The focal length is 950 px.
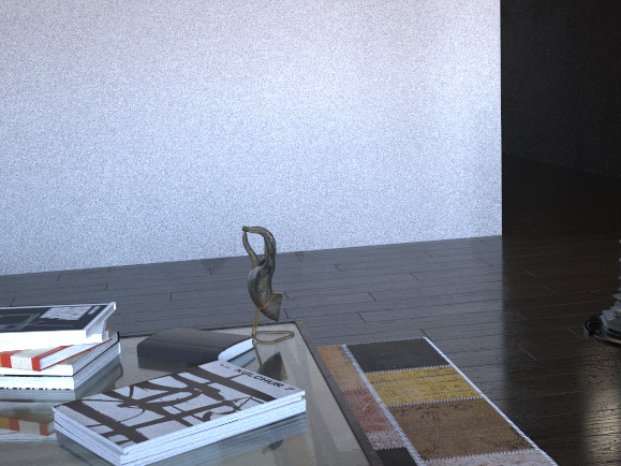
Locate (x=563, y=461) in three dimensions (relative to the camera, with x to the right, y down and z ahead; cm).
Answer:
(58, 52, 216)

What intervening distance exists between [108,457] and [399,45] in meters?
3.78

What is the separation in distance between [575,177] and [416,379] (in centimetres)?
476

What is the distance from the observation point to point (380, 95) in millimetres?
4783

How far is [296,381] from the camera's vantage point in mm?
1549

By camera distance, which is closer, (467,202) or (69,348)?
(69,348)

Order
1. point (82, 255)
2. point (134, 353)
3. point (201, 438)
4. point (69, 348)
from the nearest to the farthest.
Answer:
point (201, 438)
point (69, 348)
point (134, 353)
point (82, 255)

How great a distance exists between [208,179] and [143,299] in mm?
940

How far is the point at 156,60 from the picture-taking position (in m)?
4.59

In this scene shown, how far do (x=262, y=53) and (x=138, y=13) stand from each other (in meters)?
0.61

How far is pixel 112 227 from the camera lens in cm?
468

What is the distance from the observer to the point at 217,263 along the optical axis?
4643 millimetres

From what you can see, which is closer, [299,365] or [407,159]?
[299,365]

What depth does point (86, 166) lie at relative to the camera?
462 centimetres

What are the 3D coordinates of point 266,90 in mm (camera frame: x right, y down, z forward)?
(-216, -693, 4694)

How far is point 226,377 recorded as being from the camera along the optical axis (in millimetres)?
1488

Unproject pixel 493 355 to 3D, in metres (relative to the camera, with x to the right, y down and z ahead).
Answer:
(0.57, 0.38, 2.96)

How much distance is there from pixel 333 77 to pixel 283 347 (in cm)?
315

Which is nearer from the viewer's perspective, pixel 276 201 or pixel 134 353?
pixel 134 353

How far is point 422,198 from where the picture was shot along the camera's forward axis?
490 cm

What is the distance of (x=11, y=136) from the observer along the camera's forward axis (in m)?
4.54

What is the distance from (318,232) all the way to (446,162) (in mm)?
747

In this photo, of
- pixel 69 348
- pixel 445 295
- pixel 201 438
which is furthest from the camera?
pixel 445 295
